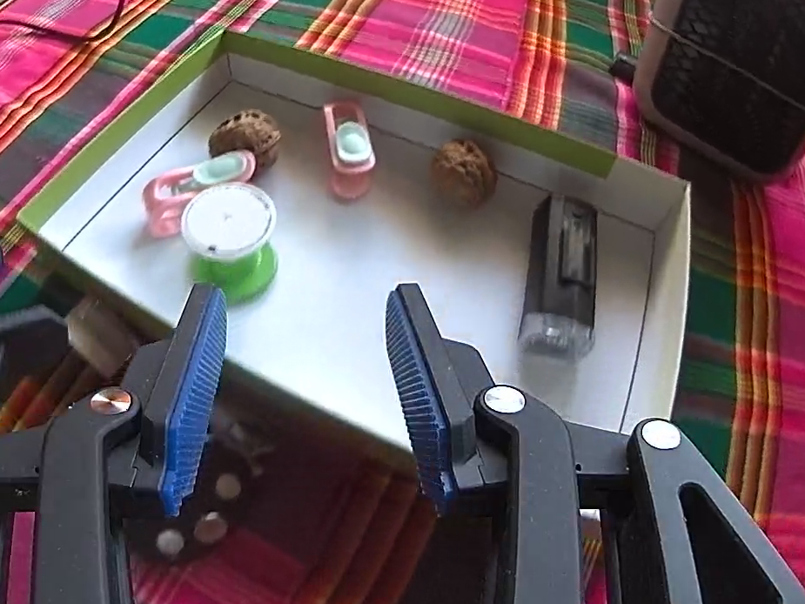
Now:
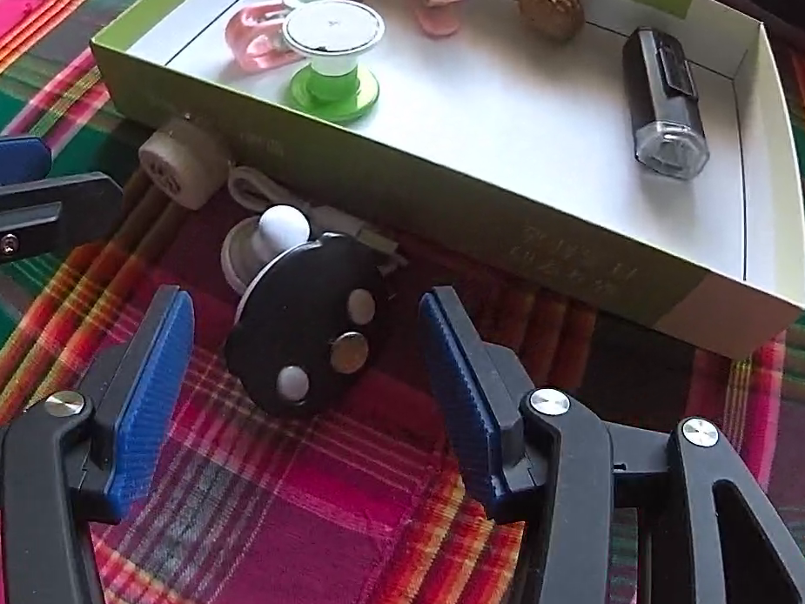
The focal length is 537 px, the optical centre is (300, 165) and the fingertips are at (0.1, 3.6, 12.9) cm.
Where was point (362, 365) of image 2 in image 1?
[223, 535]
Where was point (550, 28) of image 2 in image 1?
[457, 197]
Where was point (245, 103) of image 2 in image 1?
[139, 309]
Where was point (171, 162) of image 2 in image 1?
[79, 348]
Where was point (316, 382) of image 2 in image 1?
[190, 541]
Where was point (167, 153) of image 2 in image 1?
[77, 340]
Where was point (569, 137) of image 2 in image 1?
[457, 318]
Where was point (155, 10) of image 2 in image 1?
[75, 178]
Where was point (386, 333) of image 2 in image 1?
[255, 500]
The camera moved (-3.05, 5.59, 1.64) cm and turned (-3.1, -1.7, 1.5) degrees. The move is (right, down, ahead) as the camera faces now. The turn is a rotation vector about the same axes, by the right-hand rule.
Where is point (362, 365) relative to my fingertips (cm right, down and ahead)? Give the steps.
In image 1: (223, 535)
Lens distortion: too large to triangulate
Estimated depth ≈ 12.3 cm
Right of the camera ≈ 1.5 cm
Down from the camera ≈ 4.9 cm
Offset = (right, down, depth) − fingertips = (1.5, 4.9, 12.3) − (0.1, 3.6, 12.9) = (1.4, 1.3, -0.6) cm
Between the fingers? maybe
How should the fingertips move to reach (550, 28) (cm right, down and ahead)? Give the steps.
In image 1: (457, 197)
Lens distortion: too large to triangulate
Estimated depth ≈ 19.9 cm
Right of the camera ≈ 10.3 cm
Down from the camera ≈ -5.6 cm
Offset = (right, down, depth) − fingertips = (10.3, -5.6, 19.9) − (0.1, 3.6, 12.9) = (10.2, -9.2, 7.0) cm
Between the fingers? no
